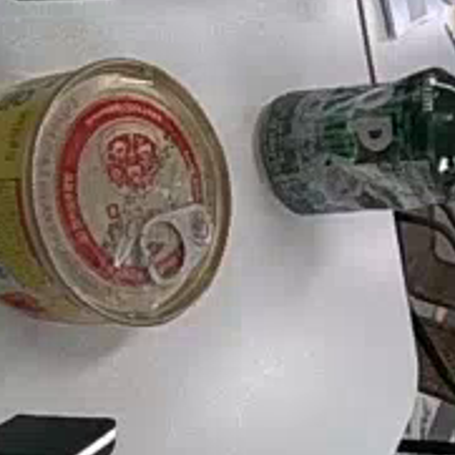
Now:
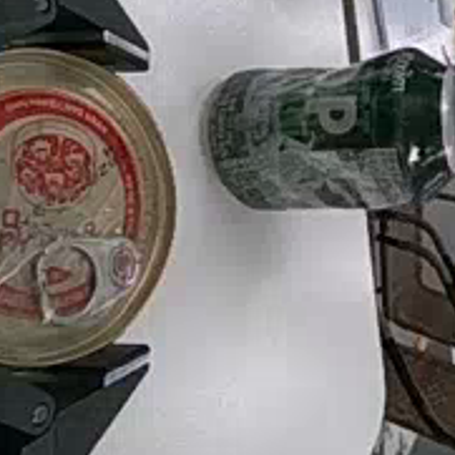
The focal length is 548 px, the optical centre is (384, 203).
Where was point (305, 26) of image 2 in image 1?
[333, 46]
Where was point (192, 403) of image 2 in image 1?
[265, 385]
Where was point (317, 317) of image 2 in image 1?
[357, 303]
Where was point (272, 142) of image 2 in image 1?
[320, 158]
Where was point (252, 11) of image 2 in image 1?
[285, 36]
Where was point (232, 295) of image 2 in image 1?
[288, 291]
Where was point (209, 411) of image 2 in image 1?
[279, 390]
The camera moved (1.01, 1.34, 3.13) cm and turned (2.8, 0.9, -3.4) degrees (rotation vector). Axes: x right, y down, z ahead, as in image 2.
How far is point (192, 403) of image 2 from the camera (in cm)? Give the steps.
Same point in image 1: (265, 385)
Lens distortion: small
With the camera's turn undone = (265, 385) rotated by (-2.8, -0.9, 3.4) degrees = (242, 408)
Parallax in x = 242 - 192 = 50 px
Pixels from centre = 242 - 384 = -142 px
Depth = (focal length · move right - pixels from centre · move ahead) / parallax = (548 · 1.01 - (-142) · 3.13) / 50 = (553.48 - (-444.46)) / 50 = 997.94 / 50 = 20.0 cm
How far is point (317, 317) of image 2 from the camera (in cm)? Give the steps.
Same point in image 1: (357, 303)
Lens distortion: small
With the camera's turn undone = (357, 303) rotated by (-2.8, -0.9, 3.4) degrees = (341, 329)
Parallax in x = 341 - 317 = 24 px
Pixels from centre = 341 - 384 = -43 px
Depth = (focal length · move right - pixels from centre · move ahead) / parallax = (548 · 1.01 - (-43) · 3.13) / 24 = (553.48 - (-134.59)) / 24 = 688.07 / 24 = 28.7 cm
